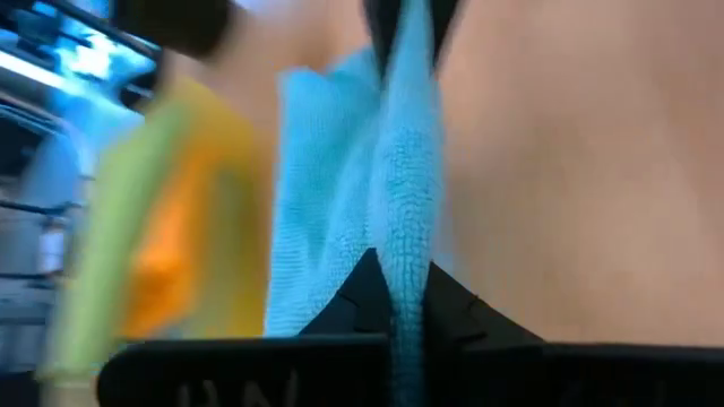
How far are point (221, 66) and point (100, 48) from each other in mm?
3851

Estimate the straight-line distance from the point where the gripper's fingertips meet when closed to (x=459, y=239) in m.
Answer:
0.105

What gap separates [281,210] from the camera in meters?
0.162

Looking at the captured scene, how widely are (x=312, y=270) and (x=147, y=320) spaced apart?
161mm

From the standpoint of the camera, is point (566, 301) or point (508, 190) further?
point (508, 190)

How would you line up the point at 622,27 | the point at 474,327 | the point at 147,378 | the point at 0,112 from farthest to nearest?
the point at 0,112 → the point at 622,27 → the point at 474,327 → the point at 147,378

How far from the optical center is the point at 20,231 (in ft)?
10.664

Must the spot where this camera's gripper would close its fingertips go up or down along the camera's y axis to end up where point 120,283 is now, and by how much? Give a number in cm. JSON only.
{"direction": "down", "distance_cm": 2.9}

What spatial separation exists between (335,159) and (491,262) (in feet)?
0.324

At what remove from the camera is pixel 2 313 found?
252.9 cm

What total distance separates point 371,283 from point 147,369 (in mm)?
51

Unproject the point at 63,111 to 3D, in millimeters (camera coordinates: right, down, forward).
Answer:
(-2852, -909, 3426)

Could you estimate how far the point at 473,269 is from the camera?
197 mm

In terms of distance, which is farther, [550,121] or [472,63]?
[472,63]

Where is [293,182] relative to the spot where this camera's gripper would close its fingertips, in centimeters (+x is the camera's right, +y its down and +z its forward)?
(-4.2, -3.0, 5.3)

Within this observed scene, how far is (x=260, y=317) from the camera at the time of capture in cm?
27.6

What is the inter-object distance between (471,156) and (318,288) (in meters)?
0.128

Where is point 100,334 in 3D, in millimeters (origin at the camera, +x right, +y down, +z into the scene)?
(-160, 77, 219)

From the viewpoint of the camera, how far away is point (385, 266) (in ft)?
0.294

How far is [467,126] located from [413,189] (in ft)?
0.438

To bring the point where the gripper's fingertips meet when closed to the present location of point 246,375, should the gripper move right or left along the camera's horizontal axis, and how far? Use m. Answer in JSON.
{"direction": "left", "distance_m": 0.022}

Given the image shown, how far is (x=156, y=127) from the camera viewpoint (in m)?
0.284

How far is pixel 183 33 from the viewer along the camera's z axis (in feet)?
1.254

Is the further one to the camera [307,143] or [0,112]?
[0,112]

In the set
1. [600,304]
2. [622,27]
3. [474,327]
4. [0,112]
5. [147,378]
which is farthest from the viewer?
[0,112]

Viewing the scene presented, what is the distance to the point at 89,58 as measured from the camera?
130.71 inches

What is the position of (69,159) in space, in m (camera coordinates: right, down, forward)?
(-2.557, -0.410, 3.131)
